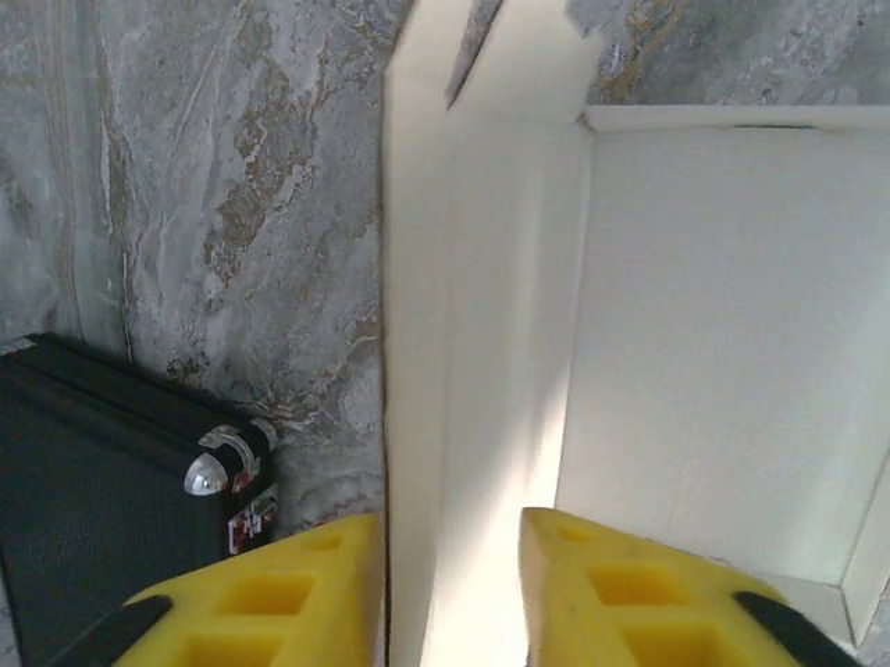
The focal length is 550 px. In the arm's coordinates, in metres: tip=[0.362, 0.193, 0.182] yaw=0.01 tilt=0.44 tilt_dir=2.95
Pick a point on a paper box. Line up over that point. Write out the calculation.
Paper box: pixel (637, 295)
Spot straight below the gripper: (610, 292)
Error right in the picture ≈ 0.011 m
Error up in the picture ≈ 0.000 m
Picture right, in the arm's axes = (cos(yaw), sin(yaw)) = (cos(0.01), sin(0.01)) = (1.000, 0.010)
Picture up, in the arm's axes = (-sin(yaw), cos(yaw)) = (-0.010, 1.000)
Move = error right · picture right + error up · picture up = 0.011 · (1.000, 0.010) + 0.000 · (-0.010, 1.000) = (0.011, 0.000) m
New position = tip + move = (0.362, 0.193) + (0.011, 0.000) = (0.373, 0.193) m
Length of the move = √(0.011² + 0.000²) = 0.011 m
Lined up to begin with (within 0.02 m)? 0.011 < 0.02, so yes
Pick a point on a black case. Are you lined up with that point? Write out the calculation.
Black case: pixel (136, 480)
Spot straight below the gripper: (610, 292)
Error right in the picture ≈ -0.233 m
Error up in the picture ≈ -0.109 m
Picture right, in the arm's axes = (cos(yaw), sin(yaw)) = (cos(0.01), sin(0.01)) = (1.000, 0.010)
Picture up, in the arm's axes = (-sin(yaw), cos(yaw)) = (-0.010, 1.000)
Move = error right · picture right + error up · picture up = -0.233 · (1.000, 0.010) + (-0.109) · (-0.010, 1.000) = (-0.232, -0.111) m
New position = tip + move = (0.362, 0.193) + (-0.232, -0.111) = (0.130, 0.082) m
Length of the move = √((-0.232)² + (-0.111)²) = 0.257 m
Lined up (within 0.02 m)? 0.257 ≥ 0.02, so no
